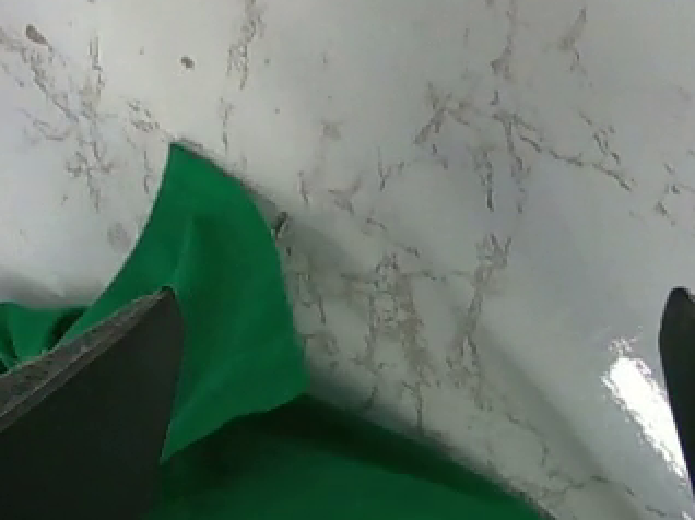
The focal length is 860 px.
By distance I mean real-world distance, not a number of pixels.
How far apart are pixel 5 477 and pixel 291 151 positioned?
27.6 centimetres

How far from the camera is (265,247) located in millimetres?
372

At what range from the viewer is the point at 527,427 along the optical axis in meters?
0.336

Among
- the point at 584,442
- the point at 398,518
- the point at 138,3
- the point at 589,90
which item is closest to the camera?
the point at 589,90

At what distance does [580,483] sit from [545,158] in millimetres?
127

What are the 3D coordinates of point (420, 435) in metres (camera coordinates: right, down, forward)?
(0.031, 0.073, 0.363)

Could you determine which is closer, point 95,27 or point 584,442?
point 584,442

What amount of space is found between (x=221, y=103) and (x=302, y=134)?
43 millimetres

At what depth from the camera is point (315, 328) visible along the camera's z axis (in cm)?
37.7

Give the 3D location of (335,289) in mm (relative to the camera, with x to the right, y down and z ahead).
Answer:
(-4, 12, 367)

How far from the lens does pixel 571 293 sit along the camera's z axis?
12.34 inches

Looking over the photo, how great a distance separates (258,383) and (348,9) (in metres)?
0.154

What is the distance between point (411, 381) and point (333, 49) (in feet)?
0.459

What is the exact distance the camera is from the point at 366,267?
35.6 centimetres

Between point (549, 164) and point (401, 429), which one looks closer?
point (549, 164)

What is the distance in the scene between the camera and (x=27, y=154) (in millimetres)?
444

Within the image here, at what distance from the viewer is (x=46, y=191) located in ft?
1.451

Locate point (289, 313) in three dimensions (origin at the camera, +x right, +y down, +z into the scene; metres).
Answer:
(-0.024, 0.022, 0.367)

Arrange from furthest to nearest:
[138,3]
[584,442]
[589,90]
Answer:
1. [138,3]
2. [584,442]
3. [589,90]

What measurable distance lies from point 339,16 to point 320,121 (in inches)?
1.71

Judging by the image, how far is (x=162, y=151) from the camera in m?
0.398

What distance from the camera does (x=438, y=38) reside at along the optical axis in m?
0.316

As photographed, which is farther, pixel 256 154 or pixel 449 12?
pixel 256 154
